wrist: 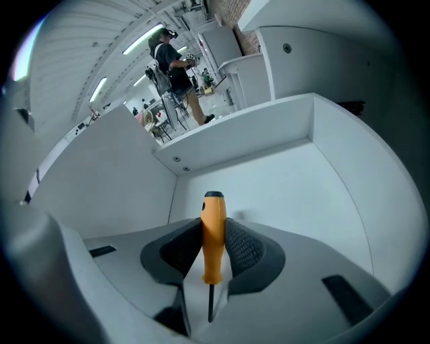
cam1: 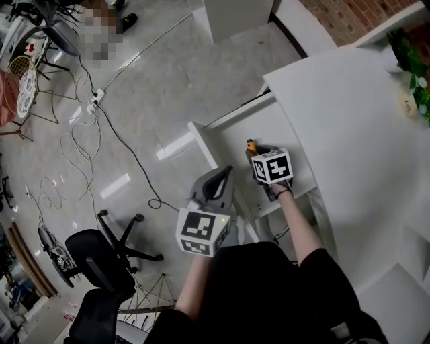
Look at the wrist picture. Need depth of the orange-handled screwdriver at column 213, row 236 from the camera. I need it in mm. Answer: Estimated at 95 millimeters.
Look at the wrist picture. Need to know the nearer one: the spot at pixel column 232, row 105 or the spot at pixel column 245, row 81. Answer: That would be the spot at pixel column 245, row 81.
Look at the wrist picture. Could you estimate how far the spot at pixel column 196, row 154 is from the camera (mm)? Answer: Approximately 181 millimeters.
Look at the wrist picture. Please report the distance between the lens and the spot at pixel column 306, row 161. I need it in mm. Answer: I'd estimate 129 millimeters.
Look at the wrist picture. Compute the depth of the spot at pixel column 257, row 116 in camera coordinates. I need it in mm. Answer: The depth is 132 millimeters.
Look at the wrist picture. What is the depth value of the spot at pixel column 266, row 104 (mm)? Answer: Around 119 millimeters.
